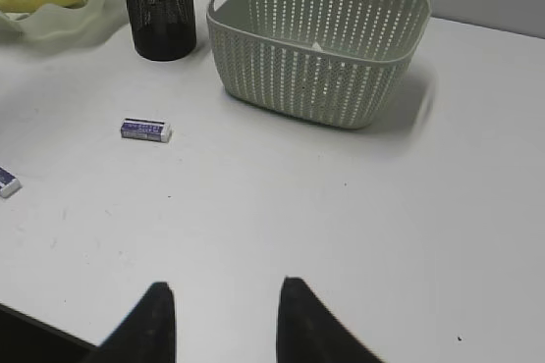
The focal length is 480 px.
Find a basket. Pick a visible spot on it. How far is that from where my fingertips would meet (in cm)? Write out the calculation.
Where the fingertips would meet: pixel (228, 318), depth: about 12.1 cm
Basket: pixel (319, 59), depth: about 43.0 cm
Ahead = object depth - fingertip depth = 43.0 - 12.1 = 30.9 cm
Right of the fingertips: about 7.8 cm
Down from the fingertips: about -16.6 cm
Total distance = sqrt(ahead^2 + right^2 + down^2) = sqrt(30.9^2 + 7.8^2 + (-16.6)^2) = 35.9 cm
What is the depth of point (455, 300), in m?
0.372
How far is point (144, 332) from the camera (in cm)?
9.1
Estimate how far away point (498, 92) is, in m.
0.532
